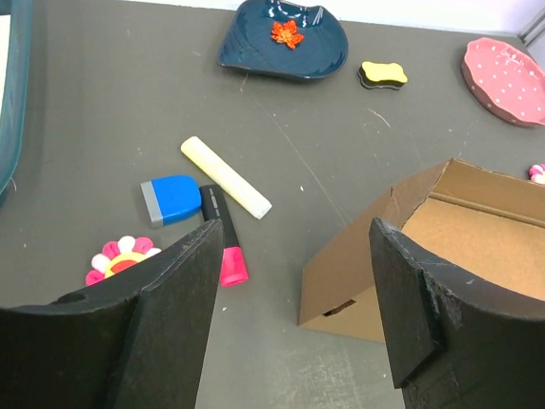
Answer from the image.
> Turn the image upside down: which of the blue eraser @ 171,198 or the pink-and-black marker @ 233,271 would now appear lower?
the blue eraser
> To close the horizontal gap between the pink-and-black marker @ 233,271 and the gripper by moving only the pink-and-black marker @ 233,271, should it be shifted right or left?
right
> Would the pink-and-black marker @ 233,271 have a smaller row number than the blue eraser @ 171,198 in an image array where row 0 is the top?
no
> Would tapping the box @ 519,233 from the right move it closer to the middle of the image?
yes
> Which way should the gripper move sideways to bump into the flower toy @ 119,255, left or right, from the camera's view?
left
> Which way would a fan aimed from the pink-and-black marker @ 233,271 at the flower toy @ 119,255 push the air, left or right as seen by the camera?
left
